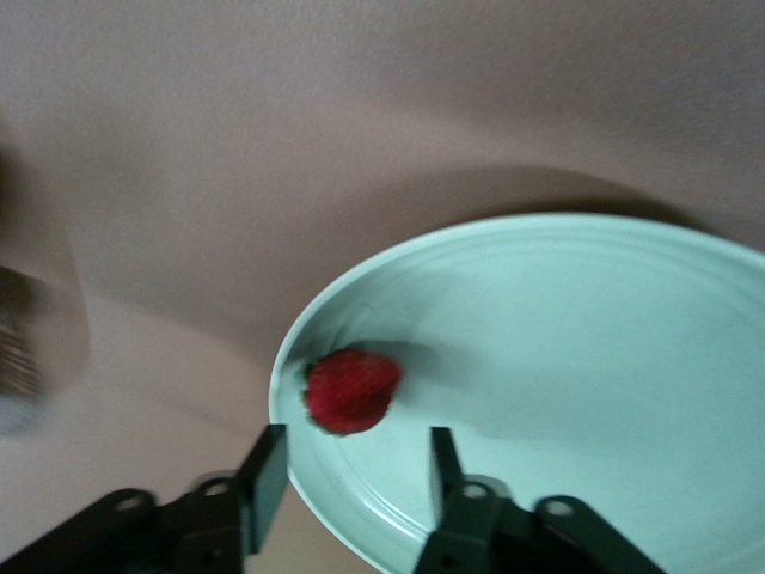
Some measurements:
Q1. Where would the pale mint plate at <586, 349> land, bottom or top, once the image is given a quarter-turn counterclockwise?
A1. top

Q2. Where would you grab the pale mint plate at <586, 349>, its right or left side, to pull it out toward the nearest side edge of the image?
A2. right

